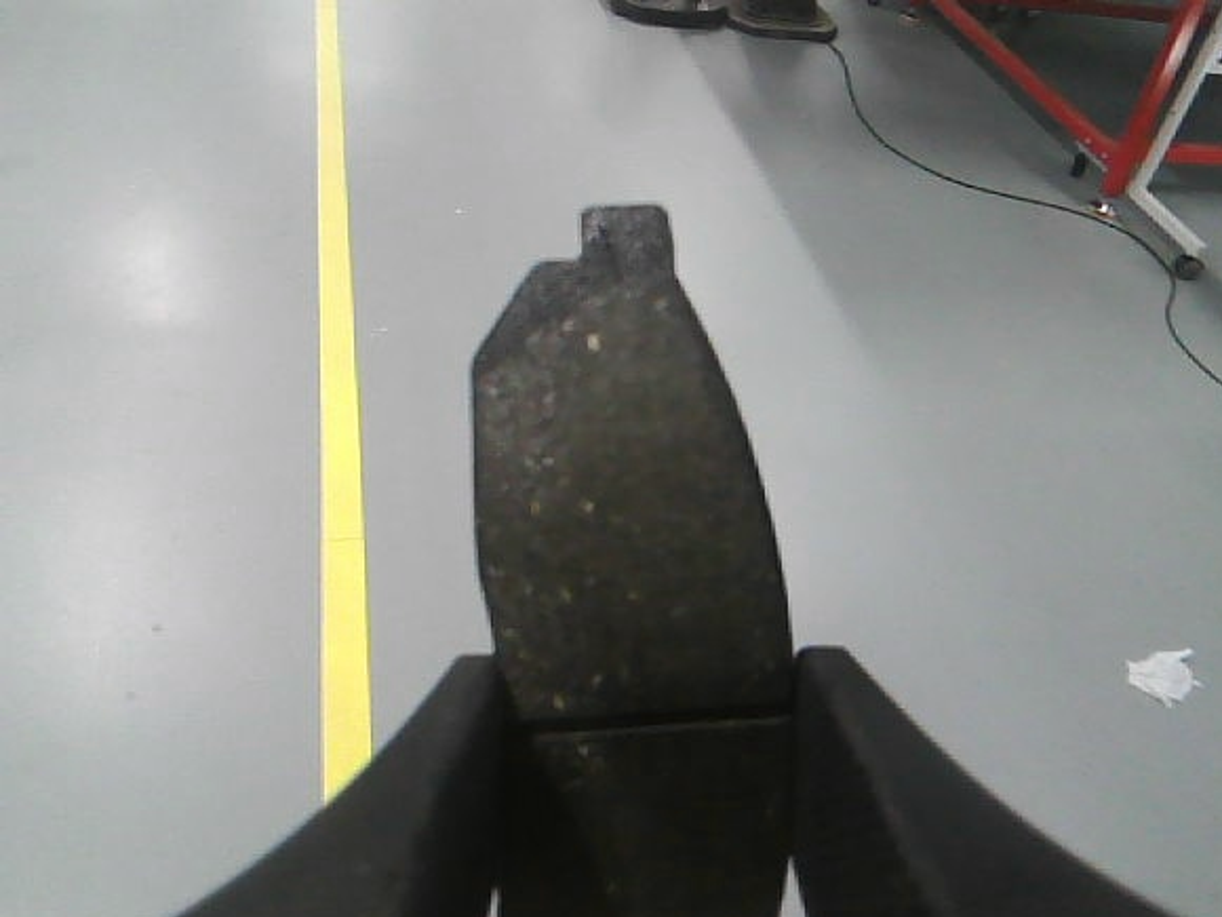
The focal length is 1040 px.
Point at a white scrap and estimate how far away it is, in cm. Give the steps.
Position in the image: (1164, 675)
Edge pixels: (1157, 652), (1171, 705)
Apparent size = √((1171 − 1157)² + (705 − 652)²) = 55 px
True size ≈ 8.1 cm
Distance = focal length × true size ÷ apparent size = 1040 × 8.1 ÷ 55 = 153.2 cm
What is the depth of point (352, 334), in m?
1.77
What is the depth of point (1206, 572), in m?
1.70
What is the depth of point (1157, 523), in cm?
177.1
